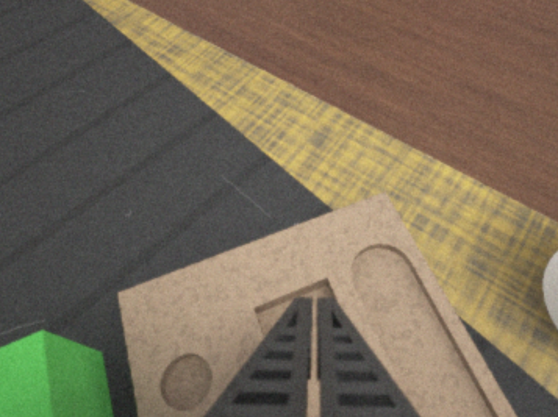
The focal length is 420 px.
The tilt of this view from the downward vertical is 28°.
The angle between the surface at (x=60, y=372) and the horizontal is 90°.
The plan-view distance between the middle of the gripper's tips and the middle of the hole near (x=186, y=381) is 4.7 cm.
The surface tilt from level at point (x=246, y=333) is 0°.
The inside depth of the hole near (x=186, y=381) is 0.6 cm.
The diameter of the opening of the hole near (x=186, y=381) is 1.8 cm.
